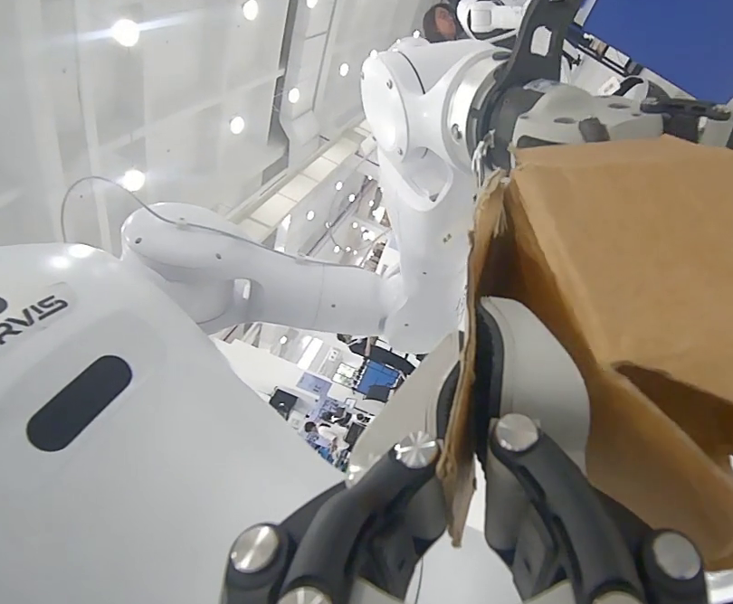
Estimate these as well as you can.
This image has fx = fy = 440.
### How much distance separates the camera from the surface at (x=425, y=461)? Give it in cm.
approximately 8.1 centimetres

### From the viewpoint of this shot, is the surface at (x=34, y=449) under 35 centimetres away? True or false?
true

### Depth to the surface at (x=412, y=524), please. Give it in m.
approximately 0.080 metres

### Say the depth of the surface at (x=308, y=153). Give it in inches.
approximately 273.3 inches

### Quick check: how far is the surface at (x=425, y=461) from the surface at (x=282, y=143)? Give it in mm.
approximately 7005 millimetres

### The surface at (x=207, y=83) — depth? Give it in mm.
approximately 5181 millimetres

